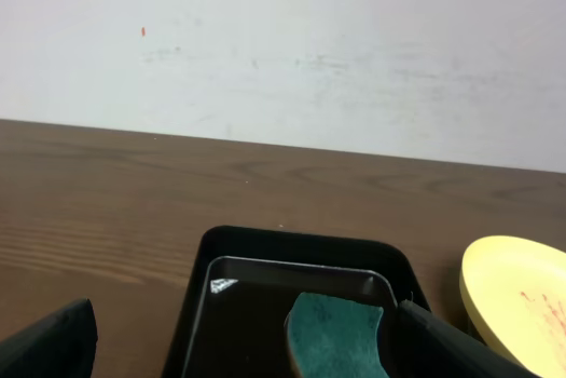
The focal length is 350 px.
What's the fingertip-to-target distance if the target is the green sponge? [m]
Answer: 0.191 m
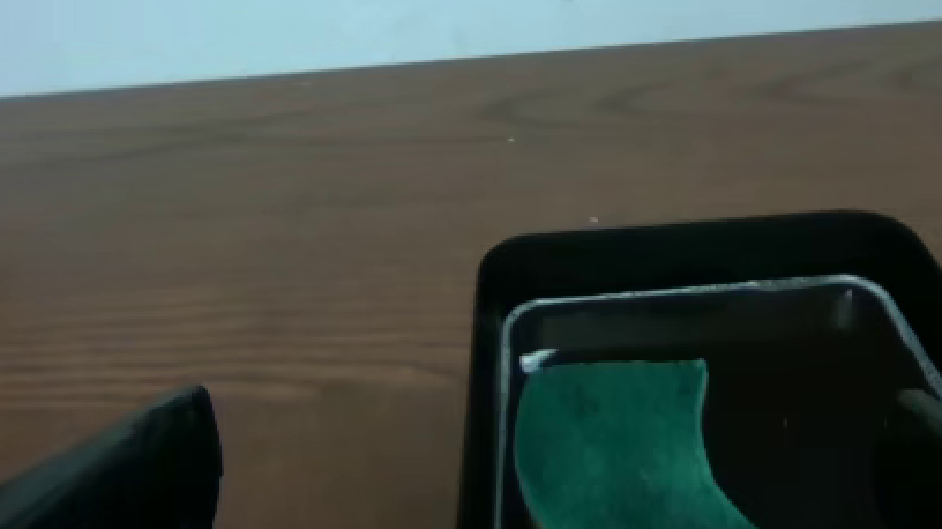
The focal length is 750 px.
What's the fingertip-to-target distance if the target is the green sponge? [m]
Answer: 0.154 m
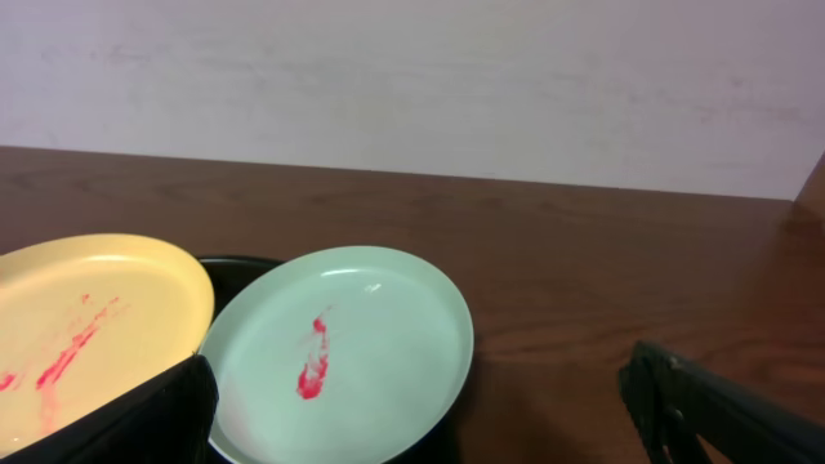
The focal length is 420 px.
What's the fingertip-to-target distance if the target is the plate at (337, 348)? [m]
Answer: 0.204 m
